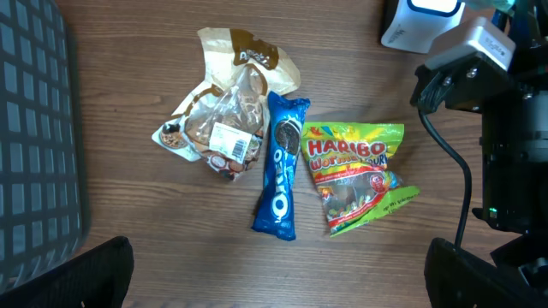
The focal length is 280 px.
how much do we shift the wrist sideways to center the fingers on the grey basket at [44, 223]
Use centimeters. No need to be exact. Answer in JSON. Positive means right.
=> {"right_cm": -23}
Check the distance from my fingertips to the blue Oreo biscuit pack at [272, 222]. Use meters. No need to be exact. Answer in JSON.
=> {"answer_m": 0.27}
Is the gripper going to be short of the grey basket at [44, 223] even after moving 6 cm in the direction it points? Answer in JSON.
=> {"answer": true}
